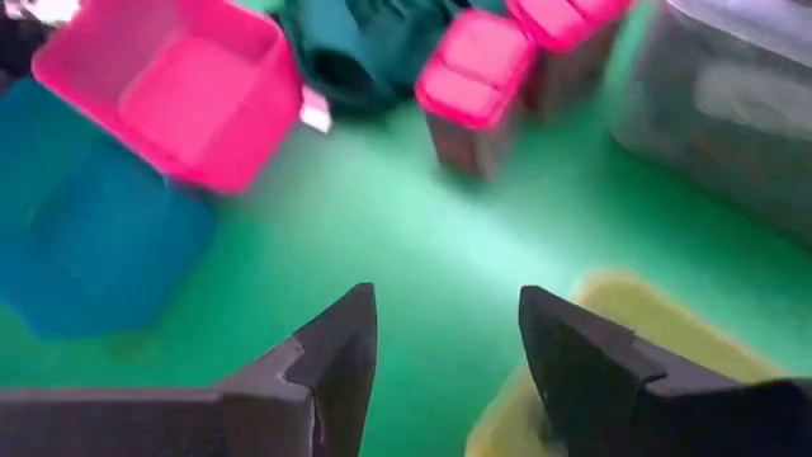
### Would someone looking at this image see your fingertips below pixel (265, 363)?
Nope.

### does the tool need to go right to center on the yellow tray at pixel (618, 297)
Yep

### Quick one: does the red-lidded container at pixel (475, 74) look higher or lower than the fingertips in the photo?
The red-lidded container at pixel (475, 74) is higher in the photo.

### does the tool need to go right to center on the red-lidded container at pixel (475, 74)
Yep

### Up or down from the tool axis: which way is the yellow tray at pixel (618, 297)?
Move down.

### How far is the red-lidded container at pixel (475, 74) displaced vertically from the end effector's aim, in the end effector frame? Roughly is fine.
0.06 metres up relative to the gripper axis.

